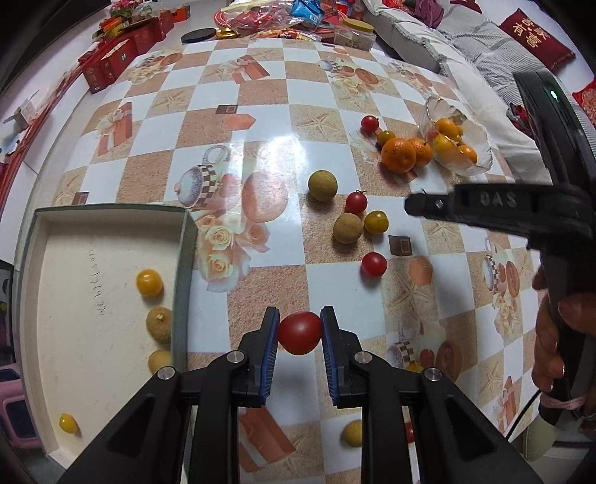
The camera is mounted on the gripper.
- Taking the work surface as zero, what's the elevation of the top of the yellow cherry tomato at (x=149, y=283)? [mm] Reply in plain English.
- It reaches 23 mm.
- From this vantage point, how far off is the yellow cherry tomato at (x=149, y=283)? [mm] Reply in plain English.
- 143 mm, roughly.
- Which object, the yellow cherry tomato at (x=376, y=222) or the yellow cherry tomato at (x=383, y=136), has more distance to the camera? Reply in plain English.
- The yellow cherry tomato at (x=383, y=136) is further away.
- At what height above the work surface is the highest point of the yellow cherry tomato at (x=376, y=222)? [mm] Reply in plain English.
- It reaches 18 mm.
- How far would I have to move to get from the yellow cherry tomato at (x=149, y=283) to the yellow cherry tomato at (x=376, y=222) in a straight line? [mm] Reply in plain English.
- roughly 189 mm
